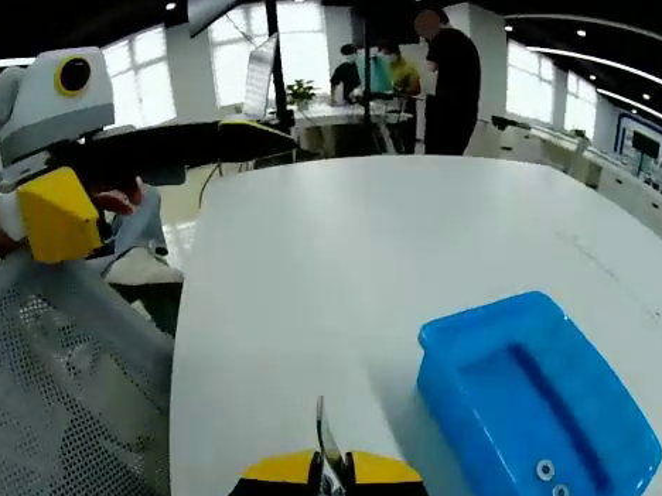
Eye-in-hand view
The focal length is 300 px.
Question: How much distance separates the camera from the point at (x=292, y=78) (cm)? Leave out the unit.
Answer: 372.1

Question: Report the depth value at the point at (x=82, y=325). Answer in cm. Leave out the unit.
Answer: 15.5

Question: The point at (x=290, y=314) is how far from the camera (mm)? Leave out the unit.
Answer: 254

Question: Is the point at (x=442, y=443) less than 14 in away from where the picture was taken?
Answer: yes

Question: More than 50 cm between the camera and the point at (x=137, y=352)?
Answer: no

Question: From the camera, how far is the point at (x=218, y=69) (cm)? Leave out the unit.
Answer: 337.3

